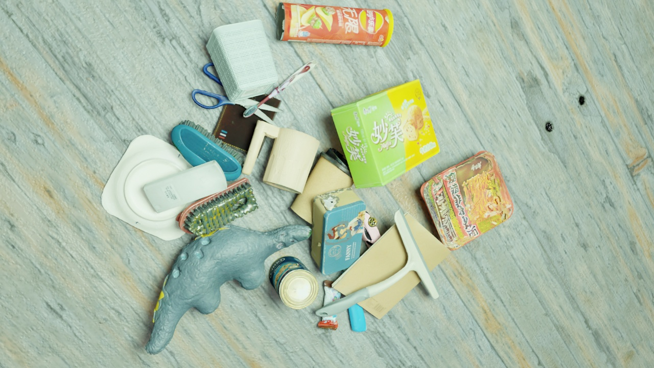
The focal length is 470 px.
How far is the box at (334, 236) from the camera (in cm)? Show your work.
Edge pixels: (340, 189), (336, 272)
Physical span across the line of sight ~ 15.9 cm
Span in pixels = sqrt((340 - 336)**2 + (272 - 189)**2) = 83 px
Distance = focal length * physical span / span in pixels = 470 * 15.9 / 83 = 90.0 cm
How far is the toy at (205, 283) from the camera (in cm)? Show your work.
Edge pixels: (146, 345), (310, 235)
Physical span across the line of sight ~ 36.0 cm
Span in pixels = sqrt((310 - 146)**2 + (345 - 235)**2) = 197 px
Distance = focal length * physical span / span in pixels = 470 * 36.0 / 197 = 85.9 cm
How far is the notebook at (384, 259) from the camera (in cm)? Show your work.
Edge pixels: (358, 304), (431, 234)
Physical span across the line of sight ~ 20.5 cm
Span in pixels = sqrt((431 - 358)**2 + (304 - 234)**2) = 101 px
Distance = focal length * physical span / span in pixels = 470 * 20.5 / 101 = 95.4 cm
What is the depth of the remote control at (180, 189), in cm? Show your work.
Edge pixels: (148, 200), (224, 173)
Physical span across the line of sight ~ 14.0 cm
Span in pixels = sqrt((224 - 148)**2 + (200 - 173)**2) = 81 px
Distance = focal length * physical span / span in pixels = 470 * 14.0 / 81 = 81.2 cm
